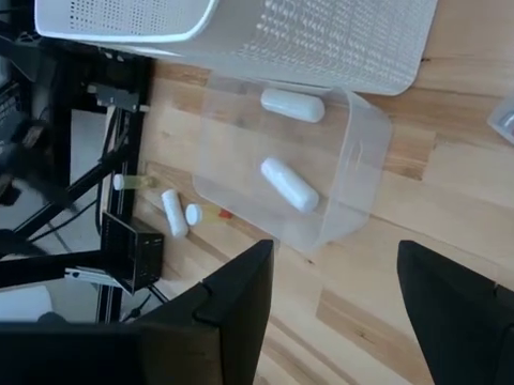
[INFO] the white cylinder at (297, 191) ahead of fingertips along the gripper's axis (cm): 25.0
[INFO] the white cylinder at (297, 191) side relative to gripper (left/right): left
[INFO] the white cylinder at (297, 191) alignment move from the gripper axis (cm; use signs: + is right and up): [-1.7, -7.1]
